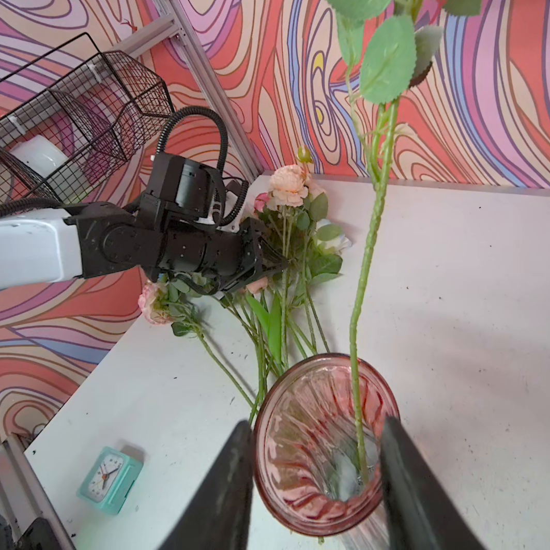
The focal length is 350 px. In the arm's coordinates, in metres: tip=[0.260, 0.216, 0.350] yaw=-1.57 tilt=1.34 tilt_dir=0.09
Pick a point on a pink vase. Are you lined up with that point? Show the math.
Pink vase: at (315, 494)
Going straight down, the gripper lands: below the image
Gap right in the image ~ -0.051 m
Gap up in the image ~ 0.029 m
Image right, in the arm's axes = (cos(yaw), sin(yaw)) = (cos(-1.57), sin(-1.57)) = (0.001, -1.000)
Image up, in the arm's axes = (-sin(yaw), cos(yaw)) = (1.000, 0.001)
Move = gap right * image right + gap up * image up = -0.051 * (0.001, -1.000) + 0.029 * (1.000, 0.001) = (0.029, 0.051) m
Target = tip + move = (0.260, 0.216) + (0.029, 0.051) = (0.289, 0.267) m
Distance to move = sqrt(0.029**2 + 0.051**2) = 0.059 m
Lined up (within 0.02 m)? 0.059 >= 0.02, so no
